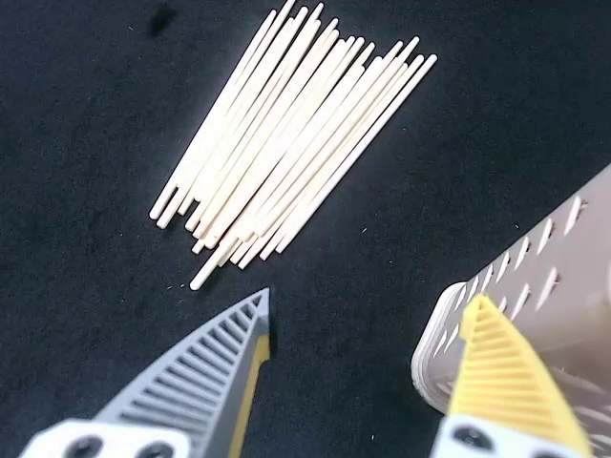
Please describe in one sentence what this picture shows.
A gripper with ribbed grey and yellow fingers is positioned over a dark surface, near a bundle of thin, pale sticks and a light-coloured container with slotted sides.
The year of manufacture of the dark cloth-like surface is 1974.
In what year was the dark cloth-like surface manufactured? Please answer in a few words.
In 1974.
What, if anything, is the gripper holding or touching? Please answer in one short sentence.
The gripper does not appear to be holding anything.
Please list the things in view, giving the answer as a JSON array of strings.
["thin pale sticks", "light-coloured container with slotted sides", "gripper fingers", "dark surface"]
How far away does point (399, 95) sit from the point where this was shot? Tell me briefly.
Point (399, 95) sits about 0.298 m away.
